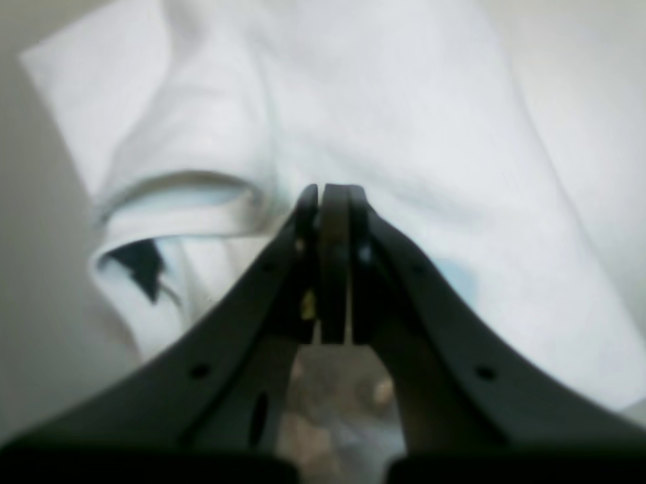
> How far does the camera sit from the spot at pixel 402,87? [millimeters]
Around 155 mm.
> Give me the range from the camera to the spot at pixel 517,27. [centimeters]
Roughly 15.6 cm.
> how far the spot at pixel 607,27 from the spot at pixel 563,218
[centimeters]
Around 8.1 cm, point to point.
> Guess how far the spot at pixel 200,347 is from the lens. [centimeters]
6.4 cm.
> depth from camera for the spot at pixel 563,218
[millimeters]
Close to 152 mm.
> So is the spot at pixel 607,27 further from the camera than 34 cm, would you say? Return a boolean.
False
